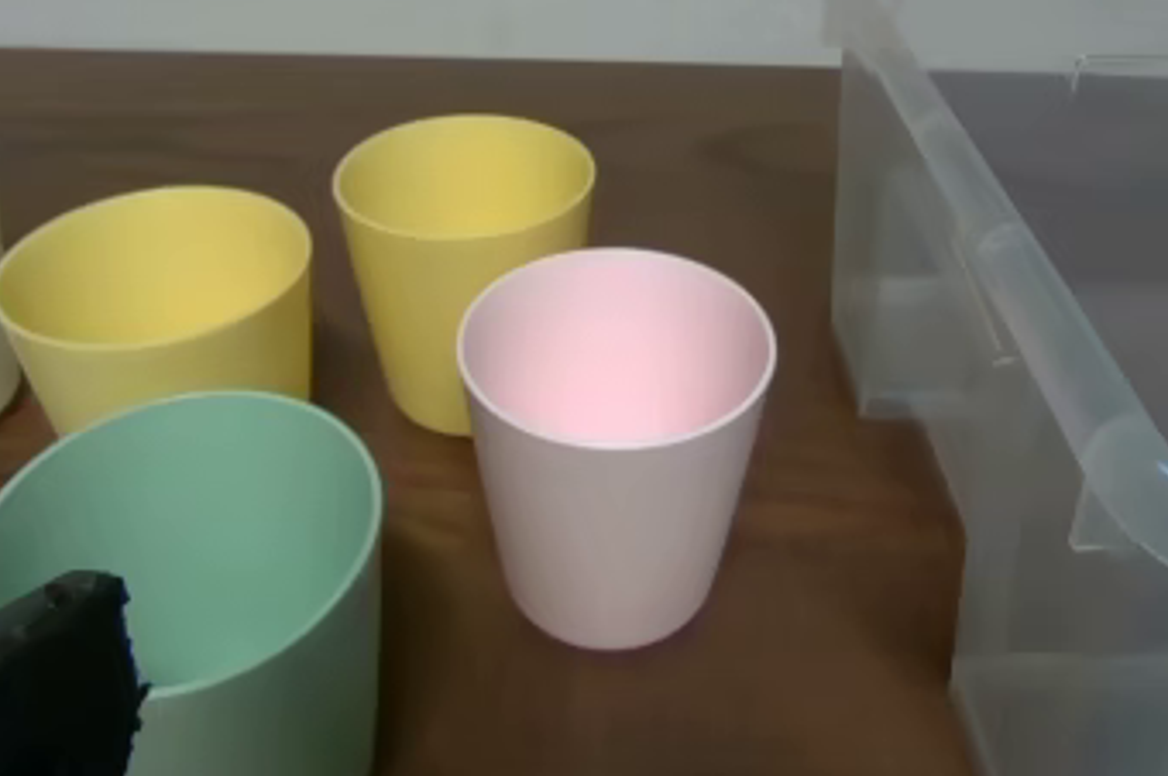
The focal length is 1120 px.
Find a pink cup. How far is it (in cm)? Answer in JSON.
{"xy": [616, 334], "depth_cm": 30.4}
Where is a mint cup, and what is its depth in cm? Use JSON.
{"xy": [211, 499], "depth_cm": 25.3}
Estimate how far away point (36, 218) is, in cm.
45.3
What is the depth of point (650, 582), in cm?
27.0
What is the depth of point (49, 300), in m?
0.30
